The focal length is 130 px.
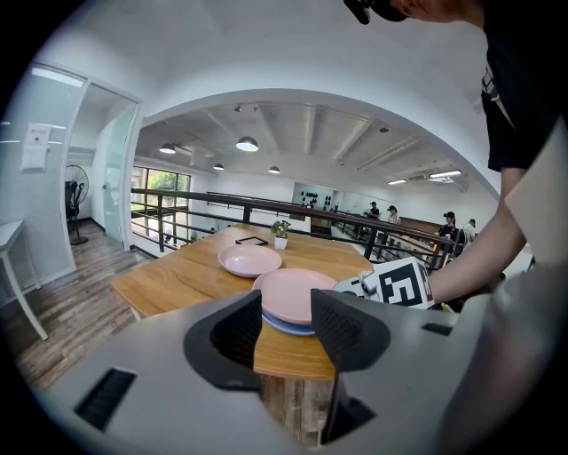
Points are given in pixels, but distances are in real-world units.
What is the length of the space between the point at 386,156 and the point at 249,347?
5572 millimetres

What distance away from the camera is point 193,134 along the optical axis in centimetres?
385.5

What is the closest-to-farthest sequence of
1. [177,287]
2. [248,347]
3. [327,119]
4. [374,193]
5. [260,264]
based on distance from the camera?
[248,347] < [177,287] < [260,264] < [327,119] < [374,193]

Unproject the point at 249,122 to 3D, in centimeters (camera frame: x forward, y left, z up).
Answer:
(348.9, 108.7, 327.0)

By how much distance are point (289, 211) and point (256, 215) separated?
4.836 metres

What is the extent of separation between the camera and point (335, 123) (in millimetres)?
3271

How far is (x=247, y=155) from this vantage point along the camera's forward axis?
18.987 ft

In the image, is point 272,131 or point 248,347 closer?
point 248,347

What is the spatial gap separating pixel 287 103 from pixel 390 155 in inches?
140.25

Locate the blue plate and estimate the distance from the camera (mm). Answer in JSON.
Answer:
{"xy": [282, 326], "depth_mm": 242}

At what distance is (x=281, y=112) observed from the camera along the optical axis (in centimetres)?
314.6

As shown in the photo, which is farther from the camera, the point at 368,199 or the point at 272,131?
the point at 368,199

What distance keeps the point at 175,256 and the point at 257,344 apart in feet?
1.481

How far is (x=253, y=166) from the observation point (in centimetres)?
595.1

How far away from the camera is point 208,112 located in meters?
2.700

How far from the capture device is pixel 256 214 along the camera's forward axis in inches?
230.46

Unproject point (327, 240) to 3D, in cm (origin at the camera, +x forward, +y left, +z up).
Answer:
(106.5, -34.6, -11.0)

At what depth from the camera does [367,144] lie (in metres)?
3.629
